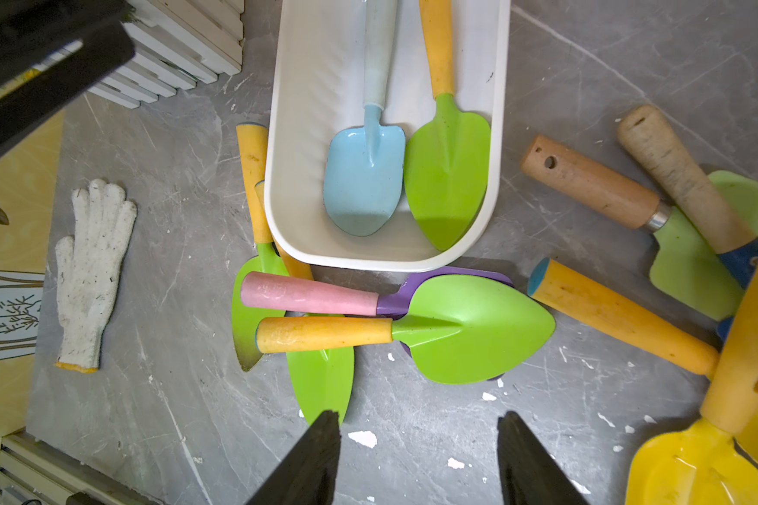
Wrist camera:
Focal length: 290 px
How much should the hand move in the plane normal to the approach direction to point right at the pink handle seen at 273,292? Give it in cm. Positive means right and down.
-10.3, 2.9
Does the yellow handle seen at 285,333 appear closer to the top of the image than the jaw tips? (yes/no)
Yes
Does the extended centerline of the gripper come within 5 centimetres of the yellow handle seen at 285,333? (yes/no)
No
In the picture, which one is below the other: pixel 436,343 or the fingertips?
The fingertips
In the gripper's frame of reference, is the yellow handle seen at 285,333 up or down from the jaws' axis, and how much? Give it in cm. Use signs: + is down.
5.4
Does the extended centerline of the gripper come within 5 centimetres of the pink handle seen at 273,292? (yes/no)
No
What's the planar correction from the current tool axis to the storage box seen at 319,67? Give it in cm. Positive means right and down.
-7.6, -11.3
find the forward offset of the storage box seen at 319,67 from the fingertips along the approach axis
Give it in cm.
21.7
